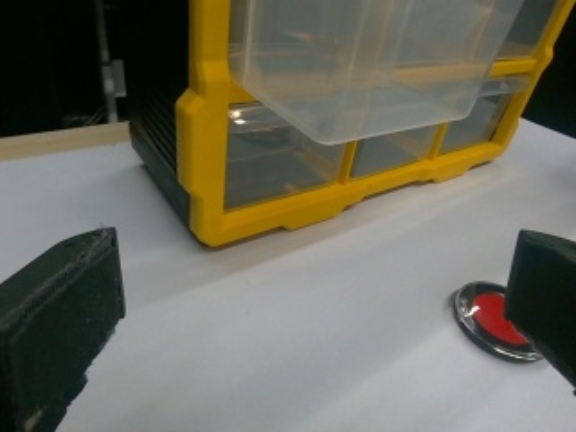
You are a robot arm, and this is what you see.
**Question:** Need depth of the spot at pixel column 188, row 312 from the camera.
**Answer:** around 0.238 m

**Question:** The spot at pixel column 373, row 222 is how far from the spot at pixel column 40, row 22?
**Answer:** around 1.246 m

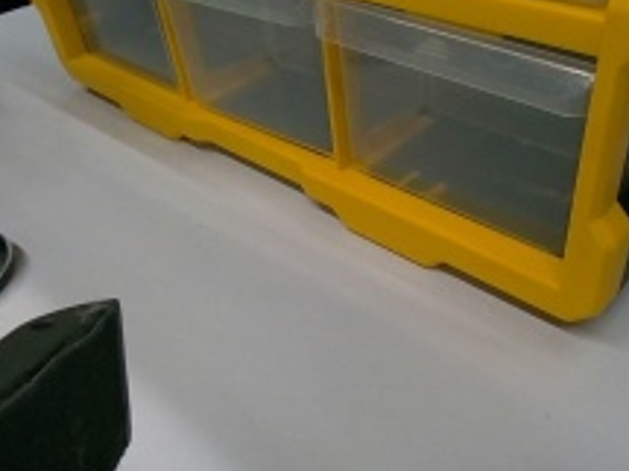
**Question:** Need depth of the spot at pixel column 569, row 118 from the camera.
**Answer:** around 0.204 m

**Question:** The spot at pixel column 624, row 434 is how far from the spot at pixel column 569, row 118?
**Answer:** around 0.108 m

